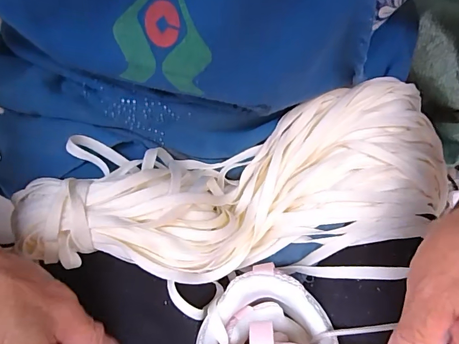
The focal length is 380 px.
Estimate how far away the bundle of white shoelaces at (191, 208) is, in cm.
29.4
